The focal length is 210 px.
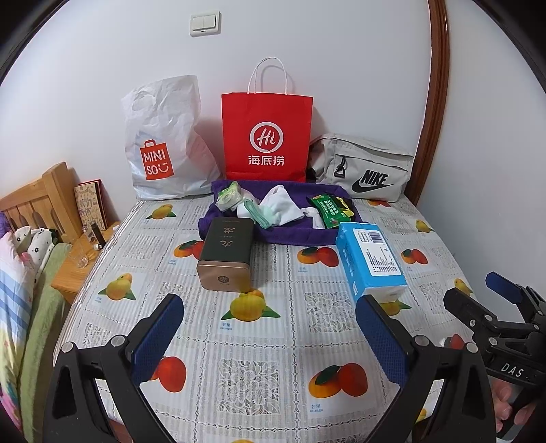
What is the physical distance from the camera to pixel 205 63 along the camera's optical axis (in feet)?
1.433

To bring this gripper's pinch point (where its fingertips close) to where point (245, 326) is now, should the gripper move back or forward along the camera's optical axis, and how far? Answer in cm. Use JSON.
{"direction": "forward", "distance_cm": 15.5}

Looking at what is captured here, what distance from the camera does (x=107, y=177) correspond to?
0.621 m

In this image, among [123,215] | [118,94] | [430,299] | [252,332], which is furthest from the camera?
[123,215]

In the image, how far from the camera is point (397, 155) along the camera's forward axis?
537mm

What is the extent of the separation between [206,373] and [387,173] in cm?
65.7

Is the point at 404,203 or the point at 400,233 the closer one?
the point at 400,233

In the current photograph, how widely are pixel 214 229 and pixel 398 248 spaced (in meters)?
0.412

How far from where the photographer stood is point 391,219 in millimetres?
526

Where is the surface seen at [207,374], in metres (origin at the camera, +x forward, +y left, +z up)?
(0.225, 0.083, -0.182)

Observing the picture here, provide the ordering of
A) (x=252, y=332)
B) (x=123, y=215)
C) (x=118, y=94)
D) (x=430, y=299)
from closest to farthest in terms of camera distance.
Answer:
(x=252, y=332) → (x=430, y=299) → (x=118, y=94) → (x=123, y=215)

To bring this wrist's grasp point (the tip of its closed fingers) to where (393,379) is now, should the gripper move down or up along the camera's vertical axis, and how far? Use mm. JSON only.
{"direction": "down", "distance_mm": 24}

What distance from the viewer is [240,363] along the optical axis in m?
0.242

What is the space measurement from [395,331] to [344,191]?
0.530 metres

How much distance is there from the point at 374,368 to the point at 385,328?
0.782 ft

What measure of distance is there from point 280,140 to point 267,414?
1.844ft

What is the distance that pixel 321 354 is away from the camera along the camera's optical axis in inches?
10.11

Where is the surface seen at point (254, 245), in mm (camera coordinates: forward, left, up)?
(419, 32, -17)

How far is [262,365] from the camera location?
9.53 inches

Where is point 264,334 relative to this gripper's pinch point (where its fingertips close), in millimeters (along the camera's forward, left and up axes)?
(148, 7, -106)

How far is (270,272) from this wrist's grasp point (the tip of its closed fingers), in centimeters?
24.2

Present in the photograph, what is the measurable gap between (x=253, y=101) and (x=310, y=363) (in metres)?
0.547

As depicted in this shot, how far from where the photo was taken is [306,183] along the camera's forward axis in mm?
564

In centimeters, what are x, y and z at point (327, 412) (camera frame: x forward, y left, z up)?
(18.7, -7.3, -22.3)

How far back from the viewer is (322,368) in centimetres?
24.0

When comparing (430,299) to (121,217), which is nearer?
(430,299)
